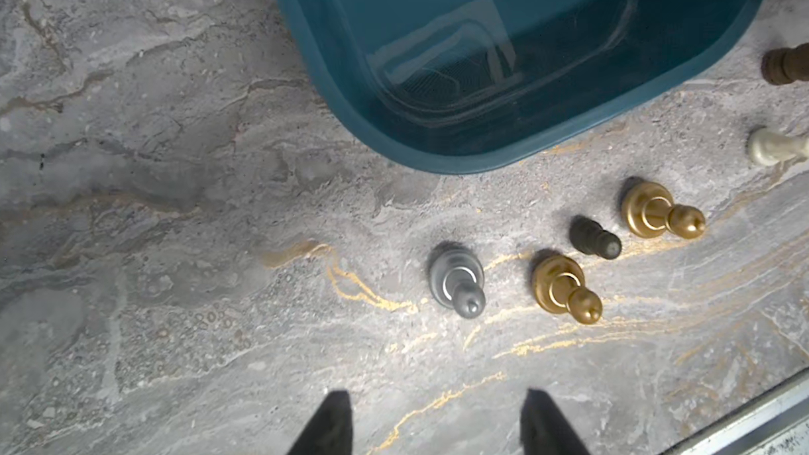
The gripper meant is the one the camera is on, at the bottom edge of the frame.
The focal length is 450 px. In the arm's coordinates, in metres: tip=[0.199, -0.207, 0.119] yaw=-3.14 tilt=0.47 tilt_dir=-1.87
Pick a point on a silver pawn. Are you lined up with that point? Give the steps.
Silver pawn: pixel (456, 278)
Spot straight below the gripper: (406, 278)
Offset right in the image ≈ 0.021 m
Offset up in the image ≈ 0.003 m
Image right, in the arm's axes = (cos(yaw), sin(yaw)) = (cos(-3.14), sin(-3.14)) = (-1.000, -0.002)
Image up, in the arm's axes = (-sin(yaw), cos(yaw)) = (0.002, -1.000)
Move = offset right × image right + offset up × image up = 0.021 × (-1.000, -0.002) + 0.003 × (0.002, -1.000) = (-0.021, -0.003) m
Goal = tip + move = (0.199, -0.207) + (-0.021, -0.003) = (0.178, -0.210) m
Length of the move = √((-0.021)² + (-0.003)²) = 0.021 m
Lined up (within 0.02 m)? 0.021 ≥ 0.02, so no
